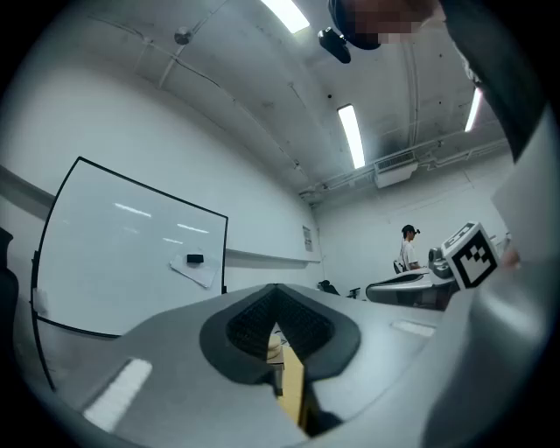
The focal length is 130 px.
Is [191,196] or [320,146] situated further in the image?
[320,146]

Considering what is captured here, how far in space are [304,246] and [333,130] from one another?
2.248 m

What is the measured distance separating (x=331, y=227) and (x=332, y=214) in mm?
354

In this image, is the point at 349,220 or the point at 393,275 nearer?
the point at 393,275

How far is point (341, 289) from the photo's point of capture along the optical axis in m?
2.777

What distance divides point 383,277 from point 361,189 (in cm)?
226.9

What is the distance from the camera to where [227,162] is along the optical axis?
1.573 m

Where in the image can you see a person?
[409, 249]

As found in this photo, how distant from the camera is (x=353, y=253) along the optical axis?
287.5cm

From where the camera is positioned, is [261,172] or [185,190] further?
[261,172]

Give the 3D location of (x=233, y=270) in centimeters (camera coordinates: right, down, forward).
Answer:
(-50.4, 53.2, 136.3)

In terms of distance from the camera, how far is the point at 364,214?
296.3cm

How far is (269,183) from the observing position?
2265 millimetres

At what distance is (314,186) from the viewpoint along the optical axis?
2.972 m

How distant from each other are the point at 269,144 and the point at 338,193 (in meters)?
2.444

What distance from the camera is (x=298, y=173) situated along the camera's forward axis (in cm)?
264.8

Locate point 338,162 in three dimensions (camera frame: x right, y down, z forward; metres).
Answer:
(1.286, -1.315, 2.575)

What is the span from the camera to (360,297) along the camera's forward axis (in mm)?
2465
